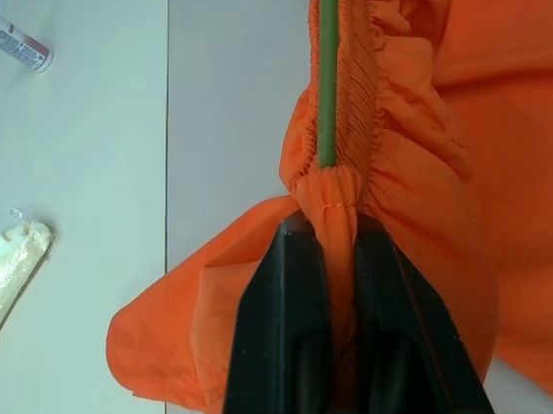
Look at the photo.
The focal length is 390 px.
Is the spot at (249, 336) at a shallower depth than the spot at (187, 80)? Yep.
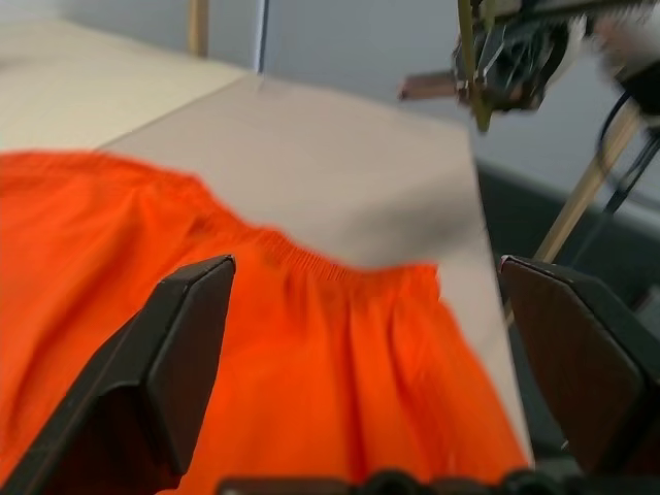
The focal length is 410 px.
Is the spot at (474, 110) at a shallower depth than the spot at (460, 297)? Yep.
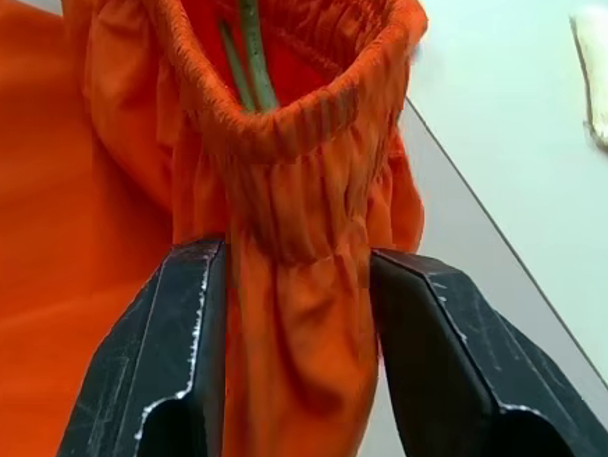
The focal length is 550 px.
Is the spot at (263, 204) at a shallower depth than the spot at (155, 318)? Nope.
